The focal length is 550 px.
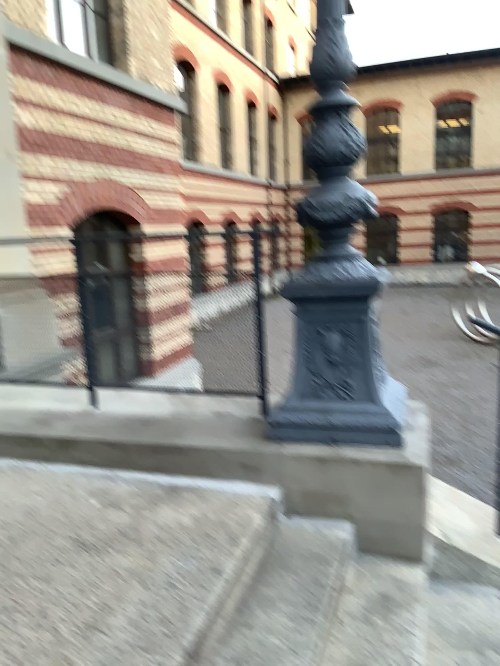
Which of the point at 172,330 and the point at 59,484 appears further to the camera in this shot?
the point at 172,330

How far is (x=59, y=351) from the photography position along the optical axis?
332 centimetres

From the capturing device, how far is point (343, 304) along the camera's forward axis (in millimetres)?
2547

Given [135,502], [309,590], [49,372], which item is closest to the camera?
[309,590]

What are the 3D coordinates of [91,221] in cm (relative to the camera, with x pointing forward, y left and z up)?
(308, 88, 58)

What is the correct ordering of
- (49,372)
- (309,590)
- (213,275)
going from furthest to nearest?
(49,372) → (213,275) → (309,590)

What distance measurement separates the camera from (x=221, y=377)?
10.0 feet

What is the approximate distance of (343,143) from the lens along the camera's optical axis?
248 cm

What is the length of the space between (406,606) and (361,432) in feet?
2.32

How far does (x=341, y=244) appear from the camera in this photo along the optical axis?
256cm

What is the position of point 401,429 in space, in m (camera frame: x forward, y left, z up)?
(2.48, -0.68, -0.47)

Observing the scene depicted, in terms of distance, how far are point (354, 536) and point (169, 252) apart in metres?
1.69

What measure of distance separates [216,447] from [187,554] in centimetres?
66

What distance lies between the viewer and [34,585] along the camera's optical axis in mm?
1870

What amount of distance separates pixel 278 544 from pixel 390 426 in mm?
706

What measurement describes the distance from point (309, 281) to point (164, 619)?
4.86ft

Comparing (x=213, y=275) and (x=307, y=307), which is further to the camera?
(x=213, y=275)

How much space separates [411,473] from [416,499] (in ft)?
0.39

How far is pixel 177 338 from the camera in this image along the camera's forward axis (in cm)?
308

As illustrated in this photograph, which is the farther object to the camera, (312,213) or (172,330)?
(172,330)

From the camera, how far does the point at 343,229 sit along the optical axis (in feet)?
8.30

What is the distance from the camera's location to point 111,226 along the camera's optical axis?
10.1ft

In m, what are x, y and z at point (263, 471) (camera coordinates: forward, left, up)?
(2.56, -0.07, -0.67)
